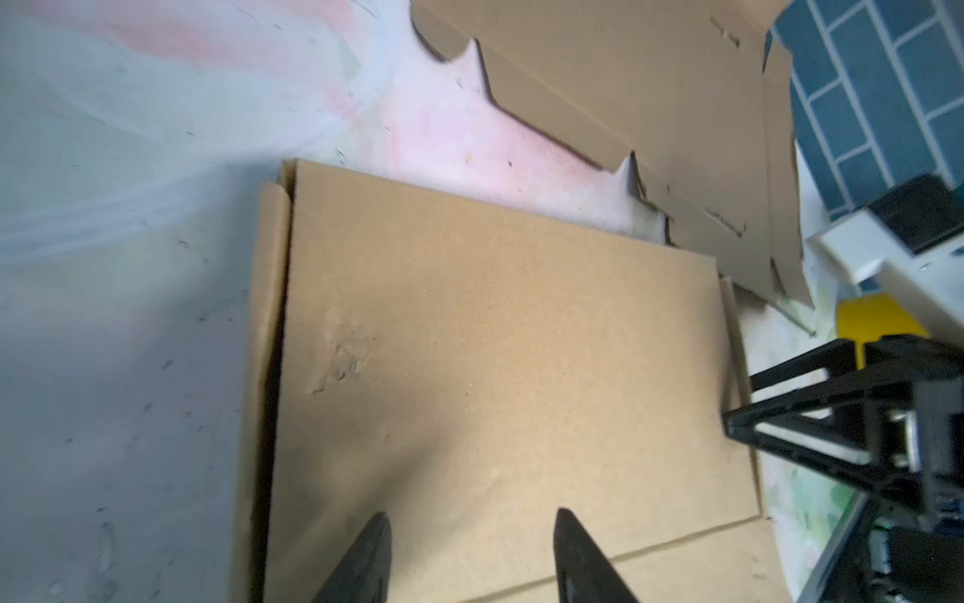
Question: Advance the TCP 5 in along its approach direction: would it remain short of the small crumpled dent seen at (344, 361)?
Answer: no

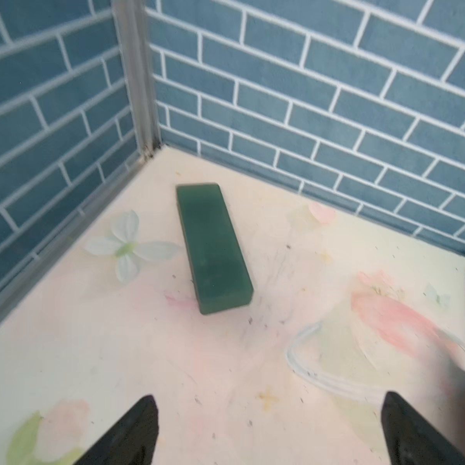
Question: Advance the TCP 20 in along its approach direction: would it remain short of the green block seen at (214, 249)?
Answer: no

